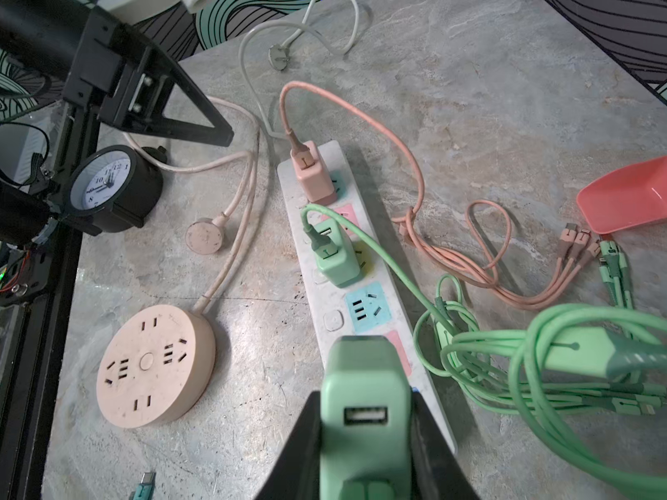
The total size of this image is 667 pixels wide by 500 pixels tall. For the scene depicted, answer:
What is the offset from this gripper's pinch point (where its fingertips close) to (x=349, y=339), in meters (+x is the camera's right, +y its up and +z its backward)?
(-0.003, 0.018, -0.011)

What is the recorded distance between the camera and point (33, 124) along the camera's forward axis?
1.877 feet

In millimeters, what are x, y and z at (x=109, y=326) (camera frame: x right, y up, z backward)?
(-248, -80, -348)

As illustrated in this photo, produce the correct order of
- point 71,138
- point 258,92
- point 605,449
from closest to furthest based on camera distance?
1. point 605,449
2. point 258,92
3. point 71,138

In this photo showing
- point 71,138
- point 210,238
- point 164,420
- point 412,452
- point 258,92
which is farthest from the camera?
point 71,138

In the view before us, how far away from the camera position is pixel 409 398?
7.7 cm

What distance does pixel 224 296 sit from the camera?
1.050 ft

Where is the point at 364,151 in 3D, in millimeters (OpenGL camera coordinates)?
(41, 115, -344)

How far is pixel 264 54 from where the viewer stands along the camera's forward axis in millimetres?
477

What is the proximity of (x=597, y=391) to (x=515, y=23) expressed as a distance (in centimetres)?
43.1

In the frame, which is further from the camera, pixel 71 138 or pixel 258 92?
pixel 71 138

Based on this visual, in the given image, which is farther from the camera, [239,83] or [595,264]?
[239,83]

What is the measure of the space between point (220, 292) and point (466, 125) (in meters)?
0.334

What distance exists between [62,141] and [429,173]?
607 millimetres

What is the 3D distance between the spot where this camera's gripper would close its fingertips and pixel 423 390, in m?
0.133

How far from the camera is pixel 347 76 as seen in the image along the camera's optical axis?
405 millimetres

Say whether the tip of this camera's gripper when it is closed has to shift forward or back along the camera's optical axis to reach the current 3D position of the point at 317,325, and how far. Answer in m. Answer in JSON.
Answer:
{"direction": "forward", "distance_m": 0.151}

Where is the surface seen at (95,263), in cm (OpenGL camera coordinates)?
(-29.7, -1.5, -39.3)

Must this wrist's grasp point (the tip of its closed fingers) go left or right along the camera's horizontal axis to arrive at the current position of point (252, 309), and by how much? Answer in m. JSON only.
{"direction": "left", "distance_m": 0.091}

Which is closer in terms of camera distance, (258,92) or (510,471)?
(510,471)

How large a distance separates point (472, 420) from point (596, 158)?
10.66 inches

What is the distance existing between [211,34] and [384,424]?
2.266ft

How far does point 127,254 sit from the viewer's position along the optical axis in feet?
1.261

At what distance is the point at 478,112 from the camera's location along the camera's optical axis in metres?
0.319

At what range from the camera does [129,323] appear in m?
0.304

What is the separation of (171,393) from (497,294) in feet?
0.953

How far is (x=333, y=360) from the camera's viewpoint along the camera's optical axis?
0.089 m
